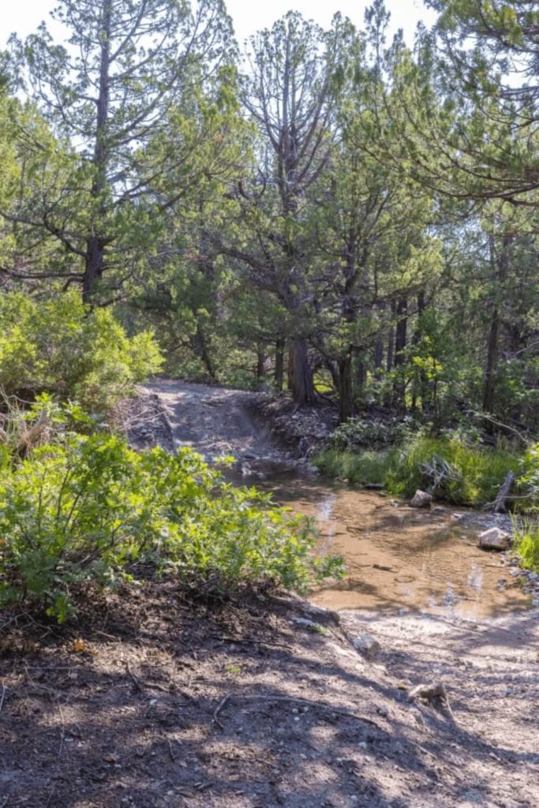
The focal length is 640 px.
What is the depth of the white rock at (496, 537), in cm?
755.9
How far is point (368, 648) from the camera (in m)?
4.008
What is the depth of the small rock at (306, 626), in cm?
353.9
